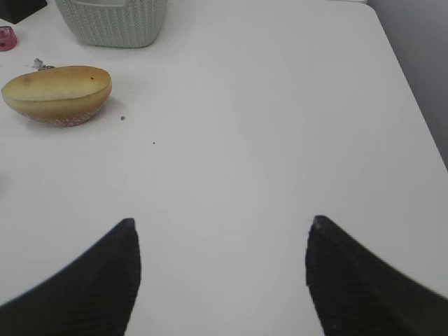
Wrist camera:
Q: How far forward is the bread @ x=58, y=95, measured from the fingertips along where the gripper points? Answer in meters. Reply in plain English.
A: Measured along the approach axis, the fingertips are short of the bread @ x=58, y=95 by 0.283 m.
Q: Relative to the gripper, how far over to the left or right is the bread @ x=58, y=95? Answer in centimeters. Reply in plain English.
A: The side-to-side move that centers the gripper on the bread @ x=58, y=95 is 17.6 cm left.
